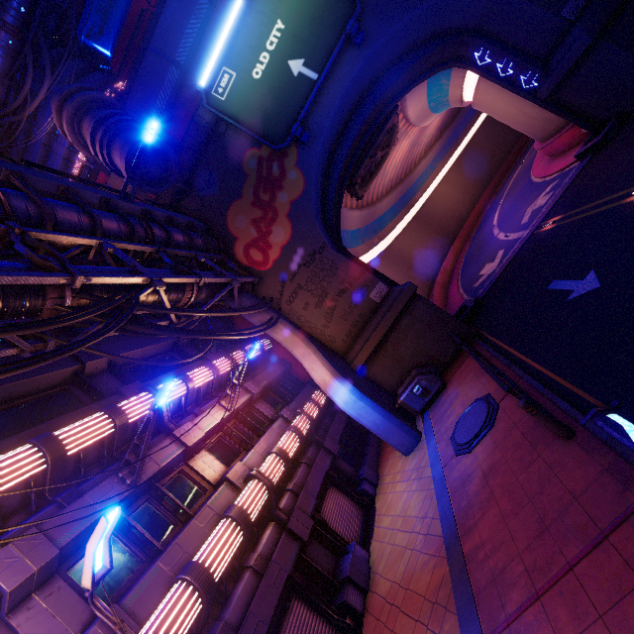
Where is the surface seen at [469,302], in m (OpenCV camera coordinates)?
(9.05, -0.86, 18.88)

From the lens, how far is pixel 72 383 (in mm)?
10750

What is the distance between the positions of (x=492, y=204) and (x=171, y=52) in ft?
128

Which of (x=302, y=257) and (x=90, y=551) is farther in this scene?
(x=302, y=257)

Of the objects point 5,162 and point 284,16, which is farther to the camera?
point 284,16

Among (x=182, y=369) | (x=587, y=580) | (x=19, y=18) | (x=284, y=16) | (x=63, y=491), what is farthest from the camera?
(x=19, y=18)

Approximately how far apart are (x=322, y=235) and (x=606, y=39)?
1396 centimetres

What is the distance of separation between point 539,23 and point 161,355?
22.8 metres

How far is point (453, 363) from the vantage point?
15.4 meters

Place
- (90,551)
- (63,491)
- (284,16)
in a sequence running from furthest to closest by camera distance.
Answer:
(284,16) → (63,491) → (90,551)

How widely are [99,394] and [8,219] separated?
5.95m

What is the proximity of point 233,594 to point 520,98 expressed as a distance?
28.2m

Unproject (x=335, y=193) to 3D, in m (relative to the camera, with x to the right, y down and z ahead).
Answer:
(1.10, -7.42, 19.06)

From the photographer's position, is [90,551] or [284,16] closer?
[90,551]

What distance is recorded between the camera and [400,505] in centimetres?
1099

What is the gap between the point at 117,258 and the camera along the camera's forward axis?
11.9 metres

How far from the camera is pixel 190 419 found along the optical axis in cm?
1198

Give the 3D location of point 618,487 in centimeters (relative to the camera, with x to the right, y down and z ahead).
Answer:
(457, 259, 480)

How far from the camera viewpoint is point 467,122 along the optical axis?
1965 inches

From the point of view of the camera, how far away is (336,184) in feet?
62.2

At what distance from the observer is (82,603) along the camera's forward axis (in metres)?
6.29

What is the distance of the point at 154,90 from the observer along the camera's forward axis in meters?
19.9

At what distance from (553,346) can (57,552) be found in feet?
42.0
